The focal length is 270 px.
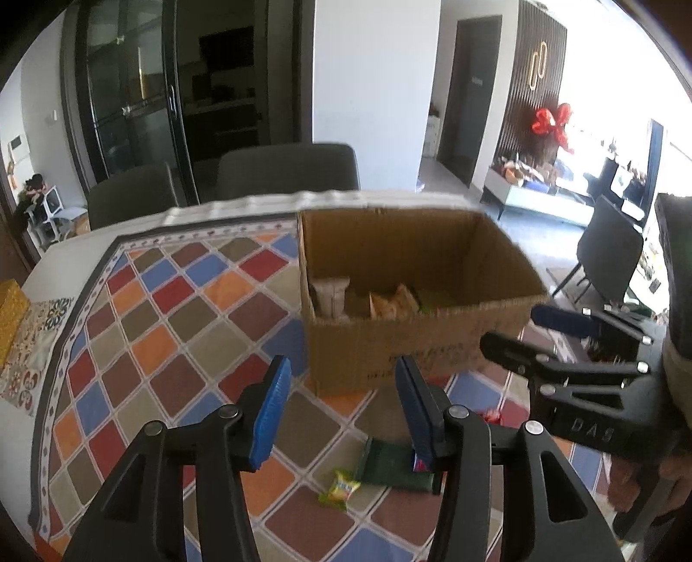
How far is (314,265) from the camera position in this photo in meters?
0.319

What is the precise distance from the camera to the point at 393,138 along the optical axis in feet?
3.963

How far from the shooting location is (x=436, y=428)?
68mm

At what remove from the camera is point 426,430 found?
69 mm

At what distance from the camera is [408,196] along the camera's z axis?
641 millimetres

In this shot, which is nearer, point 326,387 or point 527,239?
point 326,387

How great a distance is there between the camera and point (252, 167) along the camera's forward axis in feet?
1.940

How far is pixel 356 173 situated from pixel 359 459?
0.633 meters

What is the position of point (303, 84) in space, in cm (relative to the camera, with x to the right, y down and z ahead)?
(-18.2, -96.7, 94.0)

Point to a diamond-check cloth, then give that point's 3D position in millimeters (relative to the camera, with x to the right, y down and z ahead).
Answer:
(143, 329), at (-310, 54, 327)

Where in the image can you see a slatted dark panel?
(541, 65)

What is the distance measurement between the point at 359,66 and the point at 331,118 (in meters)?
0.314

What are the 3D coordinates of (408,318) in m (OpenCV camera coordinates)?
(0.046, 0.017, 0.180)

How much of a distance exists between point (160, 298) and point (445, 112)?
359.7 centimetres

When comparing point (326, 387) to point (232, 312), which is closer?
point (326, 387)

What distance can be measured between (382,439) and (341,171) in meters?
0.605

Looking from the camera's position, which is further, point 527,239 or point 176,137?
point 527,239

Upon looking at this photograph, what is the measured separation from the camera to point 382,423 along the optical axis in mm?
266

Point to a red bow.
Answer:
[552, 123]

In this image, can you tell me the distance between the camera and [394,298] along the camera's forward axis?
0.359 m
